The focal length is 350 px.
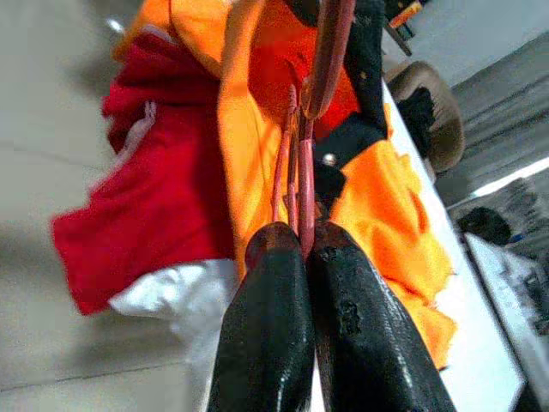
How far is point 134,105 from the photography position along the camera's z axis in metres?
0.305

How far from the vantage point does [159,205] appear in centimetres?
26.6

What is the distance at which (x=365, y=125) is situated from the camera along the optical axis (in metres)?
0.254

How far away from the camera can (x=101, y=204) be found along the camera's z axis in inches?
11.28

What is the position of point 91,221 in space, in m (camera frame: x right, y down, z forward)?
(-0.155, 0.016, 0.291)

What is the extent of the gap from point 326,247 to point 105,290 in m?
0.282

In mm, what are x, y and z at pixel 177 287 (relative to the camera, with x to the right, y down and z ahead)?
(-74, 66, 264)

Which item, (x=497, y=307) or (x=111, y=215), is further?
(x=497, y=307)

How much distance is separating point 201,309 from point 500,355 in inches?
26.64

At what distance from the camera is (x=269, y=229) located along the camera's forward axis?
0.286 feet

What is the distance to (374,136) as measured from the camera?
0.864 ft

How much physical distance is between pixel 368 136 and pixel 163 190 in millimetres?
162

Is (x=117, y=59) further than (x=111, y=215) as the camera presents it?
Yes

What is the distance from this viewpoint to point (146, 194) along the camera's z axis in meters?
0.270

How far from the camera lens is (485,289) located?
2.793 feet

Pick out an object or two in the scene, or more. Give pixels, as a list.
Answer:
- hanger (320, 77)

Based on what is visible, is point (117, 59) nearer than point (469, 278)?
Yes

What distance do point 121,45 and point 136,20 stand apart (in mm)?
29
